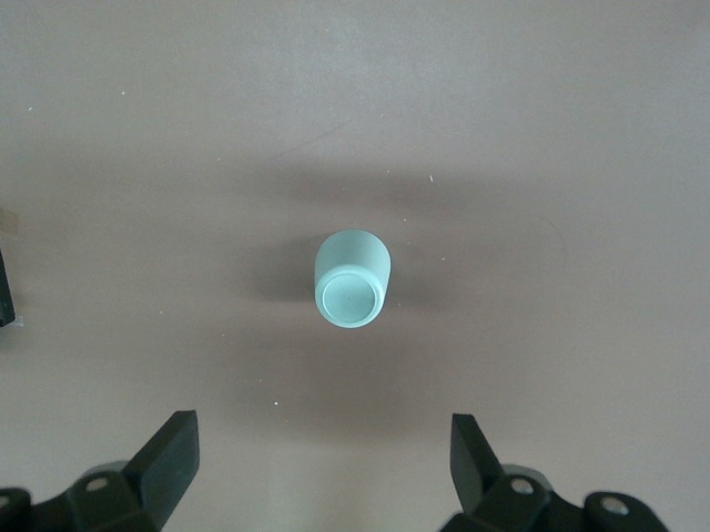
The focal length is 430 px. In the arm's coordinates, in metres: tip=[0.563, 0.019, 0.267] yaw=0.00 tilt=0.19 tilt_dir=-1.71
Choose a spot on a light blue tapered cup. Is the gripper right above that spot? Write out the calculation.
Light blue tapered cup: pixel (353, 263)
Spot straight below the gripper: (347, 272)
Gap right in the image ~ 0.004 m
Gap up in the image ~ 0.004 m
Image right, in the arm's axes = (cos(yaw), sin(yaw)) = (cos(0.00), sin(0.00)) = (1.000, 0.000)
Image up, in the arm's axes = (-sin(yaw), cos(yaw)) = (0.000, 1.000)
Move = gap right * image right + gap up * image up = 0.004 * (1.000, 0.000) + 0.004 * (0.000, 1.000) = (0.004, 0.004) m
Target = tip + move = (0.563, 0.019) + (0.004, 0.004) = (0.567, 0.023) m
Length of the move = sqrt(0.004**2 + 0.004**2) = 0.006 m
Lined up (within 0.02 m)? 0.006 < 0.02, so yes
